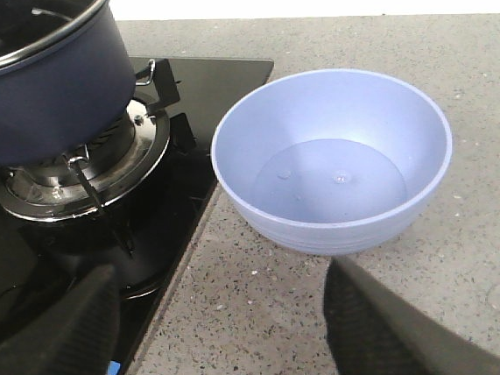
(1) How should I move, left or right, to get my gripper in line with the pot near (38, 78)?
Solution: left
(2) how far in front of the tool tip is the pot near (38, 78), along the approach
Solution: 18.9 centimetres
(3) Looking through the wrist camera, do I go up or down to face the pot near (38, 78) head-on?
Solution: up
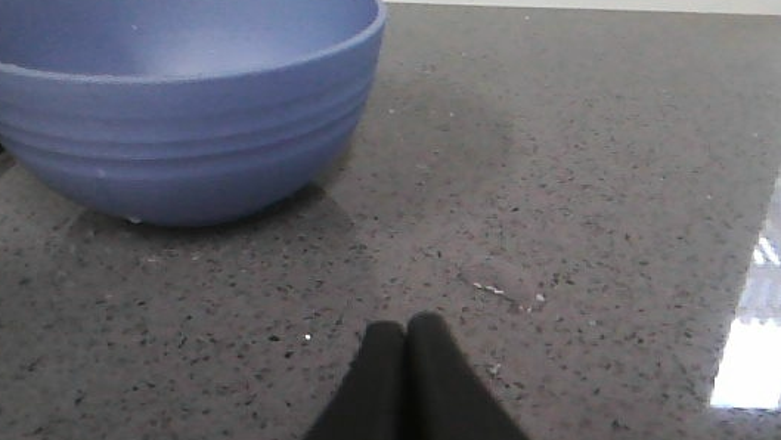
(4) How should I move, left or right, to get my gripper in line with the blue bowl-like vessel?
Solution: left
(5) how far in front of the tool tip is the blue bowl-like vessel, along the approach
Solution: 9.6 centimetres
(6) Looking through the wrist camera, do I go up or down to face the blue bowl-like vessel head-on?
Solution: up
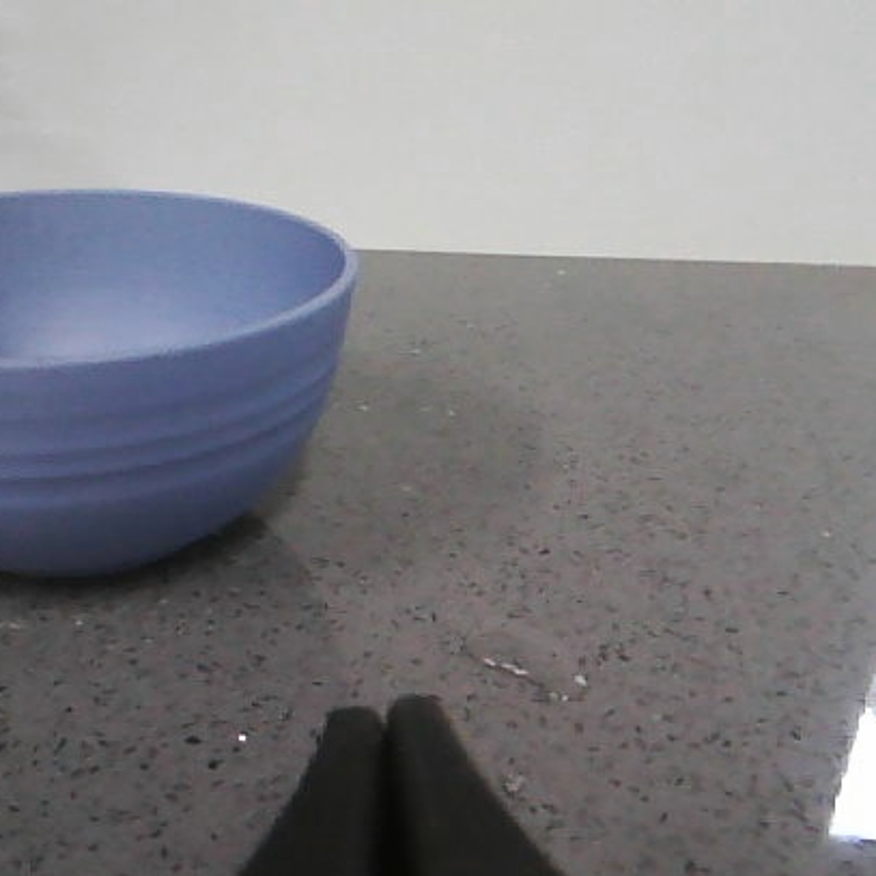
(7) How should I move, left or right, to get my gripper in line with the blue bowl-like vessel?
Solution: left
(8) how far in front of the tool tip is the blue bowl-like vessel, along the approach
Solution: 9.7 centimetres
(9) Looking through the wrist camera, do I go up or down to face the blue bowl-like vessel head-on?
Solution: up
